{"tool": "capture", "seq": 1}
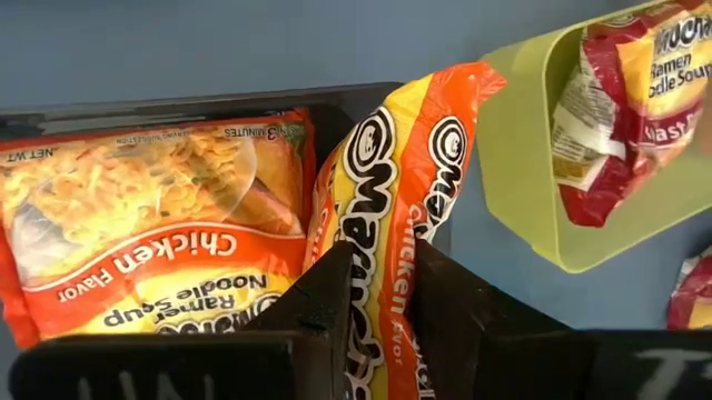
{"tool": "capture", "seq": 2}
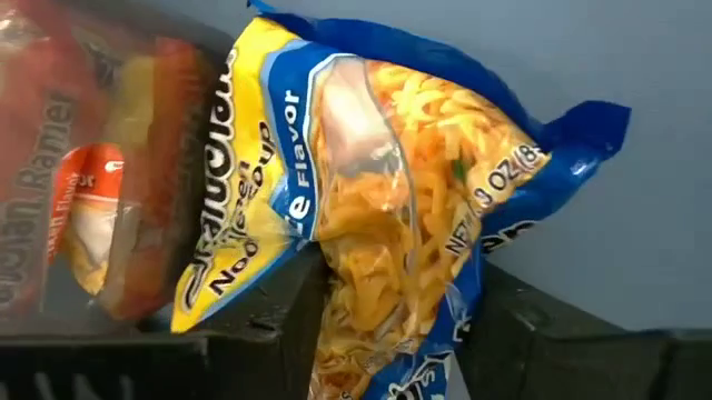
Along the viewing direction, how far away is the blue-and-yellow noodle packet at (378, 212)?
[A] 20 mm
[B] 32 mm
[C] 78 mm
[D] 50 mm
C
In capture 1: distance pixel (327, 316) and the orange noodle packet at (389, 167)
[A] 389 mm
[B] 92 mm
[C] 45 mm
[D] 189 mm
C
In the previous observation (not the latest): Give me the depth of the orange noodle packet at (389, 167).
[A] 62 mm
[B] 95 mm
B
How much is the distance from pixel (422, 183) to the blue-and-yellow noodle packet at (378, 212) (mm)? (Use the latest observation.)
11 mm
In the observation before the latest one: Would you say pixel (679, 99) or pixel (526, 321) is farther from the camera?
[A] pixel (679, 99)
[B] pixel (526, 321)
A
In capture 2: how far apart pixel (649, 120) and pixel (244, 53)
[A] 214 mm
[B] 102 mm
B
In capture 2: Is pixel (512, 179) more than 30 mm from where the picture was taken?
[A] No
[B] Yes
B
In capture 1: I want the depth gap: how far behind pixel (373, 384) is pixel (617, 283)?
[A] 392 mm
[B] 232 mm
B
